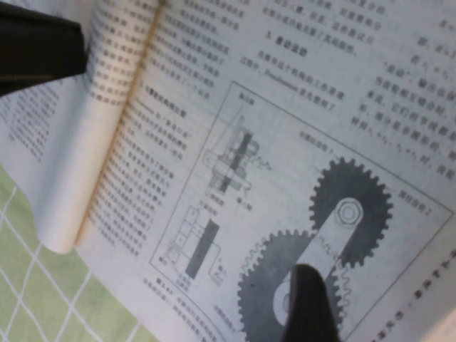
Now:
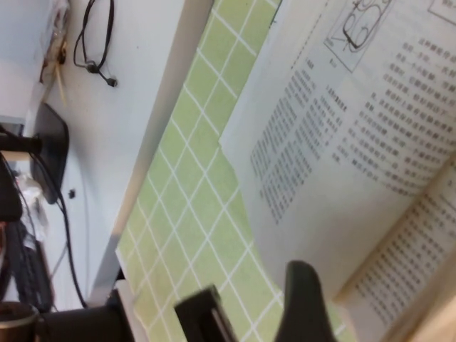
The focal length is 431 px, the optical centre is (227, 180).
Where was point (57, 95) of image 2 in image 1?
out of view
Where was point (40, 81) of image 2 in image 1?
out of view
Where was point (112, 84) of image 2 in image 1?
out of view
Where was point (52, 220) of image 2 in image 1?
out of view
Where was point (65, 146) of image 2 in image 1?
out of view
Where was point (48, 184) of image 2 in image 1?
out of view
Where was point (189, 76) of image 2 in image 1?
out of view
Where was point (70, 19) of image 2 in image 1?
out of view
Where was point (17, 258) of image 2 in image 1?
out of view
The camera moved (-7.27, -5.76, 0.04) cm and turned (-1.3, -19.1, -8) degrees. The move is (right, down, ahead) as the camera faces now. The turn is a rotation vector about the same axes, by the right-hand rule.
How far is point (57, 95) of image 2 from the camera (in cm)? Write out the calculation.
Match in image 1: out of view, so can't triangulate
Estimated depth: about 79.9 cm
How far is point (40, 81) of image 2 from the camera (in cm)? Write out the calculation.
Match in image 1: out of view, so can't triangulate
Estimated depth: about 86.3 cm
